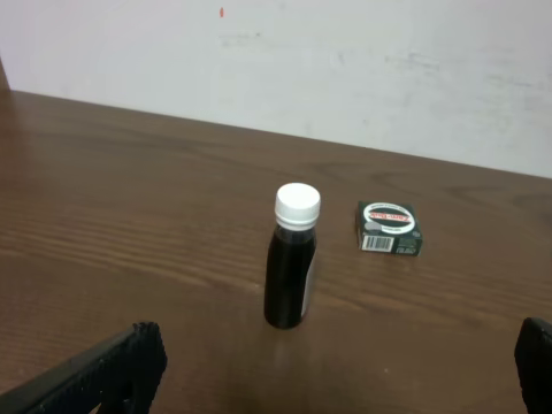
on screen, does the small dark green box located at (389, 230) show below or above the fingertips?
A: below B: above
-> B
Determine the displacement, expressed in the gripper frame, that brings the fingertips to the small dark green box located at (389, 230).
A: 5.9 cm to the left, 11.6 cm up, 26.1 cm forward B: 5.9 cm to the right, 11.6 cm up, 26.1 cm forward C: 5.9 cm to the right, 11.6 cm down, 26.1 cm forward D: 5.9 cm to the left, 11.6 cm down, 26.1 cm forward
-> C
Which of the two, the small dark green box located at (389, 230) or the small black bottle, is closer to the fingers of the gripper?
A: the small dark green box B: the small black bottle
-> B
